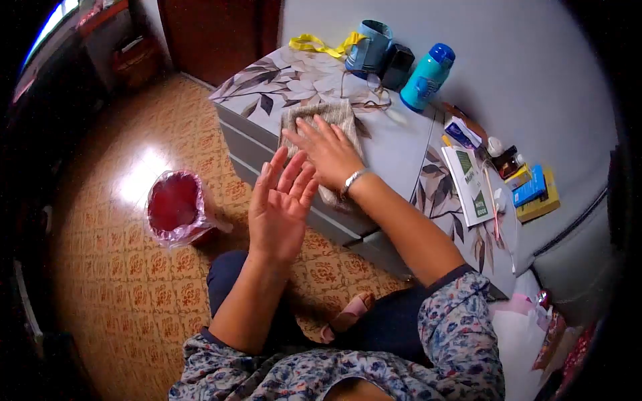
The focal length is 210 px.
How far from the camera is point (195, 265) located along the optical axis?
702mm

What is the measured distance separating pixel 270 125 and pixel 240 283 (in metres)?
0.290

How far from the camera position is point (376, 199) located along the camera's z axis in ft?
0.953

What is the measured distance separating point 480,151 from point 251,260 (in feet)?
2.273

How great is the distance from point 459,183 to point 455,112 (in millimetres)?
235

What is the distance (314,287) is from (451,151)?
66.4 cm

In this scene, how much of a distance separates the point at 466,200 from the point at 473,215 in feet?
0.131

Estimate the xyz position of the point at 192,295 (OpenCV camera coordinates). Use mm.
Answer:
(-476, 390, 654)

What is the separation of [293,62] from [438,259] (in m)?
0.562

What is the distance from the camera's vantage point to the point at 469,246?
0.362 meters

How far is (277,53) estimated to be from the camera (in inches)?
19.08

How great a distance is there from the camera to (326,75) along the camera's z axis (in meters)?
0.468

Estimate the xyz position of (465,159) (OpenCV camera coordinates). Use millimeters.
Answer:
(408, -101, 432)

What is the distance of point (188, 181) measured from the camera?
58.4 cm

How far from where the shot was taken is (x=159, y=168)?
80.1cm

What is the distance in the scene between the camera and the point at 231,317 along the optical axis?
239 mm

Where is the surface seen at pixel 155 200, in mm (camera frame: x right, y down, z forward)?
(-509, 11, 532)

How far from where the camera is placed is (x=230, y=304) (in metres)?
0.246
